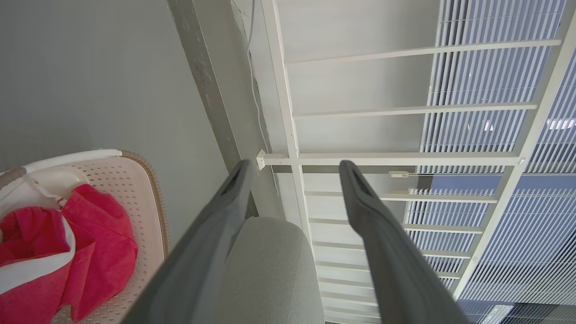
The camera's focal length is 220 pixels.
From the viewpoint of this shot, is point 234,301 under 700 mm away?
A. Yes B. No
A

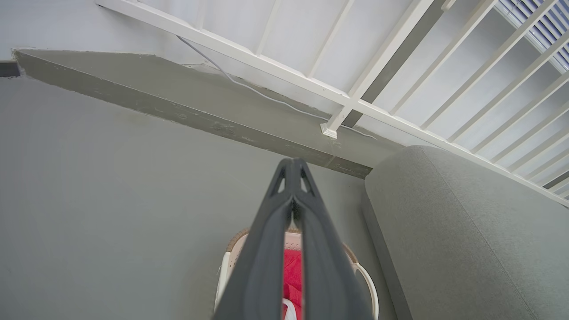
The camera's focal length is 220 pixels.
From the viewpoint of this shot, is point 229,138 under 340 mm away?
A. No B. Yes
A

